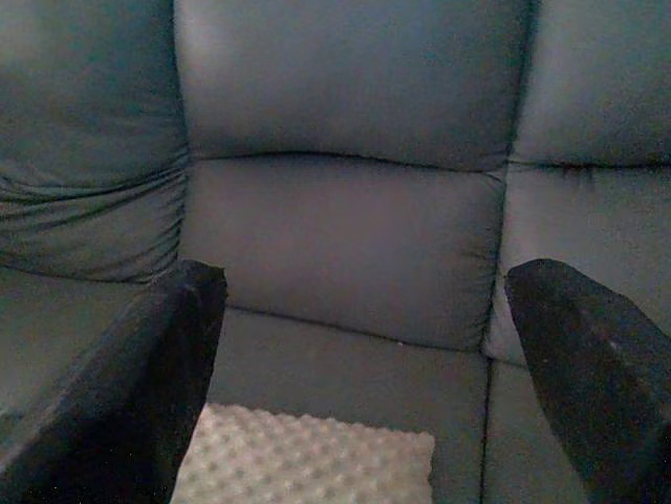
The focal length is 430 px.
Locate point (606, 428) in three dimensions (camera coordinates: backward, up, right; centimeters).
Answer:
(-6.7, -2.9, 4.3)

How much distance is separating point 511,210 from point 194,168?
538 millimetres

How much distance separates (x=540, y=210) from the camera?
582mm

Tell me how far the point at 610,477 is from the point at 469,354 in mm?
587

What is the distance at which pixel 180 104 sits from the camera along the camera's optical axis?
71.8cm

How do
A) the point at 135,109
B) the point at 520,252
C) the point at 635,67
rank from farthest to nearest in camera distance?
1. the point at 135,109
2. the point at 520,252
3. the point at 635,67

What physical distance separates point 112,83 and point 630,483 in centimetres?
79.7

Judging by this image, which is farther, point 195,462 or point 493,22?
point 493,22

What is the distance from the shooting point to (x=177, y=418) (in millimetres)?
73

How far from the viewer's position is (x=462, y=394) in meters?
0.548

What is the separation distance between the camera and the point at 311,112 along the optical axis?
61.9 centimetres

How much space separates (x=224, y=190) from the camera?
730 millimetres

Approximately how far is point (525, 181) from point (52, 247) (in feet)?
2.717

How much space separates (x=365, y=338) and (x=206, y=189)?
38.0 centimetres

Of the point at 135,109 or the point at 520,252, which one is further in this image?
the point at 135,109

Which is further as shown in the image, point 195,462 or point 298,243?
point 298,243

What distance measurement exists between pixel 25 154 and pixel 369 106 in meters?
0.615

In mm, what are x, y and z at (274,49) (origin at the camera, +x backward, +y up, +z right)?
(-599, 279, -88)

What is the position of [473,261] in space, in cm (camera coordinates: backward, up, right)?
(-61.3, -2.3, 20.0)

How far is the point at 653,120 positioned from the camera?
50.8 cm

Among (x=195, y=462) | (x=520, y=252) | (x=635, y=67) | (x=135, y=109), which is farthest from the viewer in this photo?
(x=135, y=109)

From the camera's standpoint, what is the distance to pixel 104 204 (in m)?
0.765

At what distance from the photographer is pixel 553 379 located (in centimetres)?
8.1
